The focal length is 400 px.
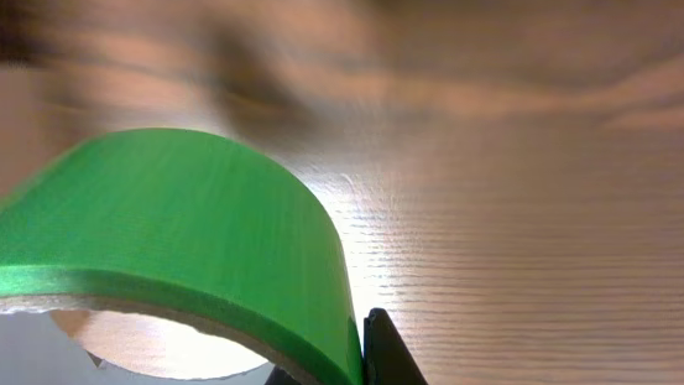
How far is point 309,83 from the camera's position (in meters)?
0.17

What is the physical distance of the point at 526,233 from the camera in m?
0.19

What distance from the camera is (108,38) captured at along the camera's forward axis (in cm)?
16.3

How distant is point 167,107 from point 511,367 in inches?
8.74

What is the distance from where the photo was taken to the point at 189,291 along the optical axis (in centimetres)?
5.7

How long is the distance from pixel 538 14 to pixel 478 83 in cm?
3.4

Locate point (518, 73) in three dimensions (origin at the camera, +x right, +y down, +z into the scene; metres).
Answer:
(0.074, -0.049, 0.167)

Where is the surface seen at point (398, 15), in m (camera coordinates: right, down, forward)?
(0.023, -0.070, 0.159)

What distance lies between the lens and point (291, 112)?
174 mm

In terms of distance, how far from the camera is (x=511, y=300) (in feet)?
0.68

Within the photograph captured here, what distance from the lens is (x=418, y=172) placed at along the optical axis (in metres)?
0.18

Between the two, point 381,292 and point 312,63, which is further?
point 381,292

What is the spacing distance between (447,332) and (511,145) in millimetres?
104

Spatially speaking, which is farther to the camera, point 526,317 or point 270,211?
point 526,317

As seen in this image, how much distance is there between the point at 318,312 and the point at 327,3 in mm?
129

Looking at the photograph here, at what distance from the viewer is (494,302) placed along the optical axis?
20.7 centimetres

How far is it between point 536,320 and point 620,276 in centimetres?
4.6

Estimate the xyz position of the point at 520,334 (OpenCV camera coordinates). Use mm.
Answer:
(96, 76, 214)

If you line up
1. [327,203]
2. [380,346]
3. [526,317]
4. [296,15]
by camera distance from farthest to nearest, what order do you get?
[526,317]
[327,203]
[296,15]
[380,346]

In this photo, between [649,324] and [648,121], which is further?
[649,324]

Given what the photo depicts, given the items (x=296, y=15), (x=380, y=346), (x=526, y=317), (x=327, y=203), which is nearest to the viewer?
(x=380, y=346)

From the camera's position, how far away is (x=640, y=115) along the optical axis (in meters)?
0.17

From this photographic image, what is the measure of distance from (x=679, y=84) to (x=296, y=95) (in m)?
0.16
